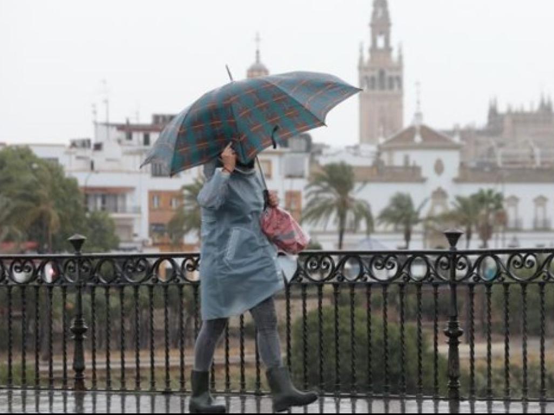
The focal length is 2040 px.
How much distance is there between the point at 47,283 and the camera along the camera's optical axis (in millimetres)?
13528

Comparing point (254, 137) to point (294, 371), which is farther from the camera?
point (294, 371)

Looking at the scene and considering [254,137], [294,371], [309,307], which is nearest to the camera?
[254,137]

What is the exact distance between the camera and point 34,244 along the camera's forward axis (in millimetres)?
76763

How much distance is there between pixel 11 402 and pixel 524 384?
3.28 meters

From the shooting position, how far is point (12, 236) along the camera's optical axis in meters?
75.1

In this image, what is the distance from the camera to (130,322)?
48655 millimetres

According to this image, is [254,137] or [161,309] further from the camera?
[161,309]

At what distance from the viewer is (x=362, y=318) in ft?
165

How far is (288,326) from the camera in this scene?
45.2 feet

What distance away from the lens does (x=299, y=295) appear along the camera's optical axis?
58997 millimetres

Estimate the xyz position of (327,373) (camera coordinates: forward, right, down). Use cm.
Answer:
(4630, 115, 376)

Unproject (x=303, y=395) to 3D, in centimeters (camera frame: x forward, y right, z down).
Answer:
(1087, 14, 100)

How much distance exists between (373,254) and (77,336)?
2176mm

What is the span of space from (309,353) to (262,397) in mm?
36791

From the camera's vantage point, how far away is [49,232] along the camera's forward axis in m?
75.8

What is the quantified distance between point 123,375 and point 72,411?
1965 mm

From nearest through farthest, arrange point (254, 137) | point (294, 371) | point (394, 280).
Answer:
point (254, 137), point (394, 280), point (294, 371)

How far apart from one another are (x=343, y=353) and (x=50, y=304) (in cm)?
3575

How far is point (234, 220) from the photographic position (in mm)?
10807

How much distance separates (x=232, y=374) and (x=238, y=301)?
1561 inches

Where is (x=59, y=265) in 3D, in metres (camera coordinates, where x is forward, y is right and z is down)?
(13.62, -1.45, 0.39)
